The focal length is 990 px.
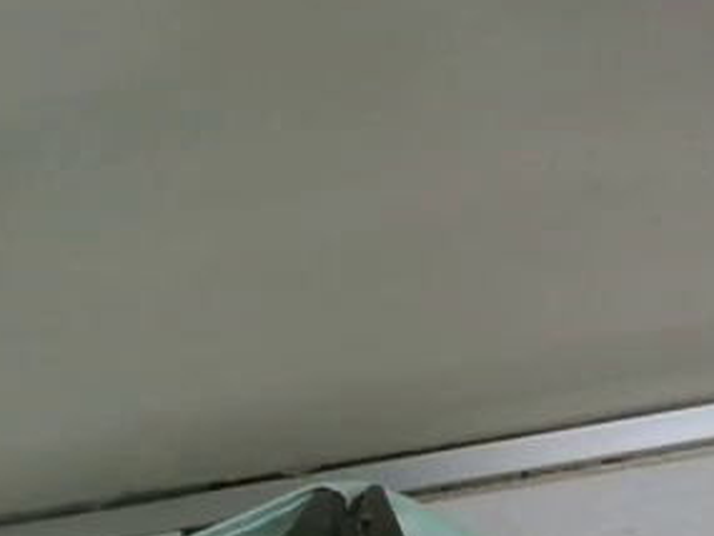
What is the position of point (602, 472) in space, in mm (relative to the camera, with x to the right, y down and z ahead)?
(135, 112, 533)

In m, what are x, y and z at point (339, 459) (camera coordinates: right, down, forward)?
(-0.010, 0.115, 0.586)

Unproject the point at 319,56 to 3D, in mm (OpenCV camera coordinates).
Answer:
(-13, -73, 358)

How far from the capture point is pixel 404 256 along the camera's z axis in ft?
1.47

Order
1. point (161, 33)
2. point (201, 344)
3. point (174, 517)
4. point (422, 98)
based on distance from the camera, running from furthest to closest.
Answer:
1. point (174, 517)
2. point (201, 344)
3. point (422, 98)
4. point (161, 33)

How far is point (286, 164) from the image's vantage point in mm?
397

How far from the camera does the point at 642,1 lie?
35.1cm

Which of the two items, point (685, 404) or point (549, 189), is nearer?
point (549, 189)

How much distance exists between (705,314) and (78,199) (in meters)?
0.31

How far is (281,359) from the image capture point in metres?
0.50

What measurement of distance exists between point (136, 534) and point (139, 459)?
0.05m

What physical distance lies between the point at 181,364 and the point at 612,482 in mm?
239

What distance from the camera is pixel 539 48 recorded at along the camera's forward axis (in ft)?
1.19

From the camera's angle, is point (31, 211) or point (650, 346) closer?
point (31, 211)

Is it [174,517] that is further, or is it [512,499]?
[174,517]

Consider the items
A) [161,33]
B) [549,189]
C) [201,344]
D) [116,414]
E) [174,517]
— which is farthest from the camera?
[174,517]

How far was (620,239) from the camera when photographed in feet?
1.47

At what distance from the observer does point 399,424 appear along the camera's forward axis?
55.9 cm

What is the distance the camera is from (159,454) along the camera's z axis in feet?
1.86

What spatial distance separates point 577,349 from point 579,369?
0.02 m

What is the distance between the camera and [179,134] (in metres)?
0.38

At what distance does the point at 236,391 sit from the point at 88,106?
20.1 centimetres

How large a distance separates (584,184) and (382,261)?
0.10 metres
